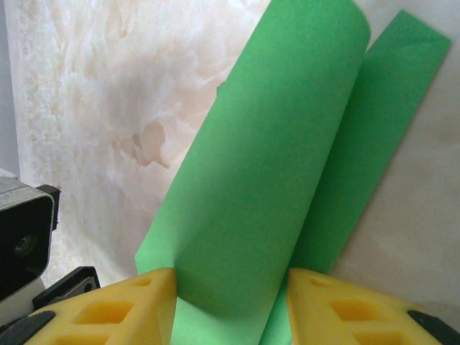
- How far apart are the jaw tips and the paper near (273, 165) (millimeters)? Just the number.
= 43
